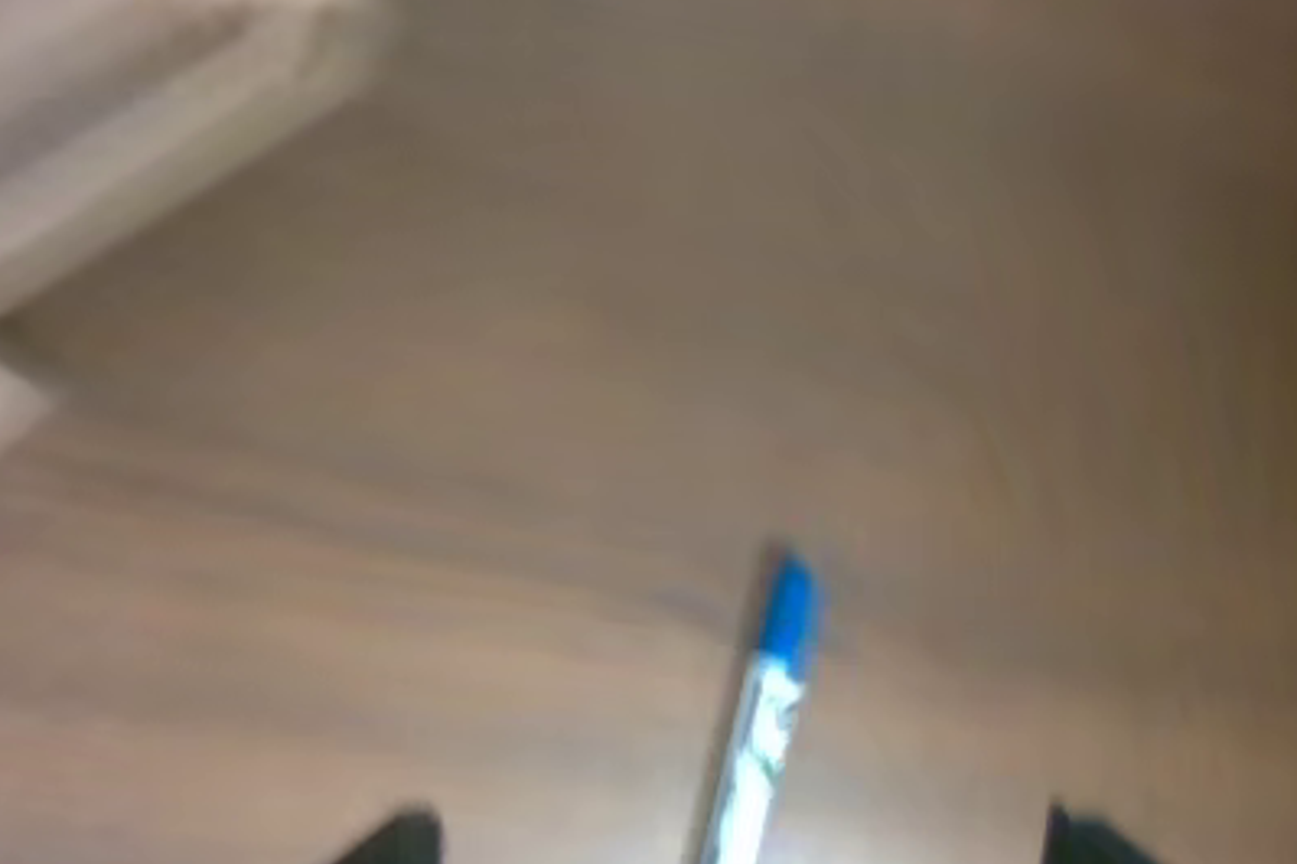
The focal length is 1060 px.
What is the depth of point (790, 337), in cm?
41.9
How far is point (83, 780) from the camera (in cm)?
32.5
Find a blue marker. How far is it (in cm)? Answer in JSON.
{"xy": [777, 673], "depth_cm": 39.4}
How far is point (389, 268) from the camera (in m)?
0.37
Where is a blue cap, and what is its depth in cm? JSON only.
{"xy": [793, 601], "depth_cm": 40.2}
